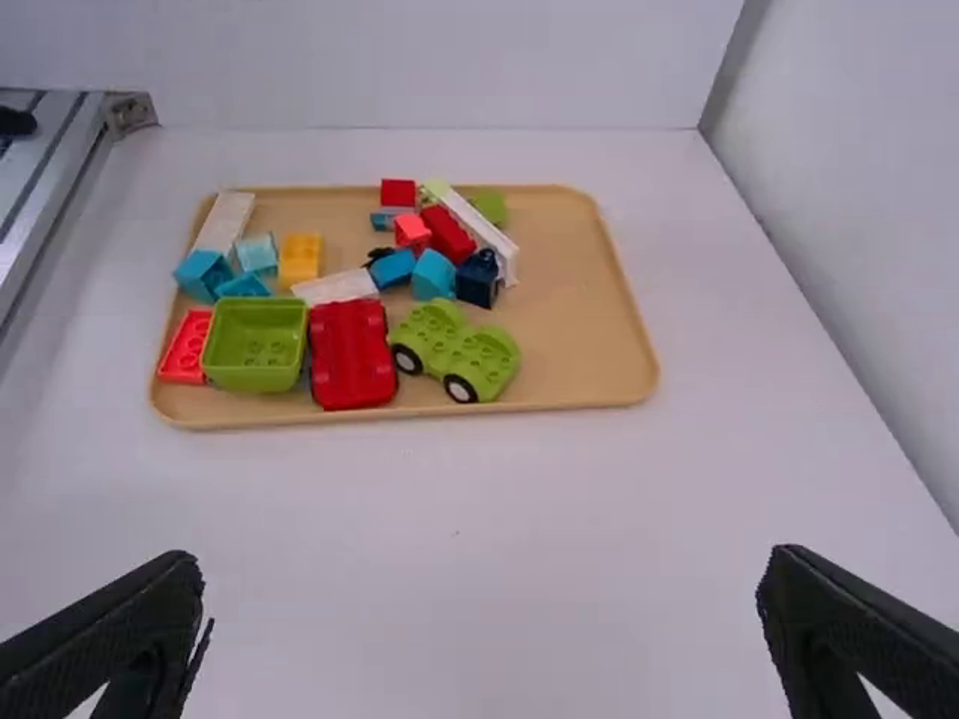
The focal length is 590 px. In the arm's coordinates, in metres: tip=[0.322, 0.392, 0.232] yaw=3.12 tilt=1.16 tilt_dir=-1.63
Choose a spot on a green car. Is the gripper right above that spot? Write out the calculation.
Green car: at (474, 360)
Going straight down, the gripper lands: below the image
Offset right in the image ≈ 0.014 m
Offset up in the image ≈ 0.251 m
Image right, in the arm's axes = (cos(yaw), sin(yaw)) = (cos(3.12), sin(3.12)) = (-1.000, 0.022)
Image up, in the arm's axes = (-sin(yaw), cos(yaw)) = (-0.022, -1.000)
Move = offset right × image right + offset up × image up = 0.014 × (-1.000, 0.022) + 0.251 × (-0.022, -1.000) = (-0.020, -0.251) m
Goal = tip + move = (0.322, 0.392) + (-0.020, -0.251) = (0.302, 0.141) m
Length of the move = √((-0.020)² + (-0.251)²) = 0.252 m
Lined up (within 0.02 m)? 0.252 ≥ 0.02, so no
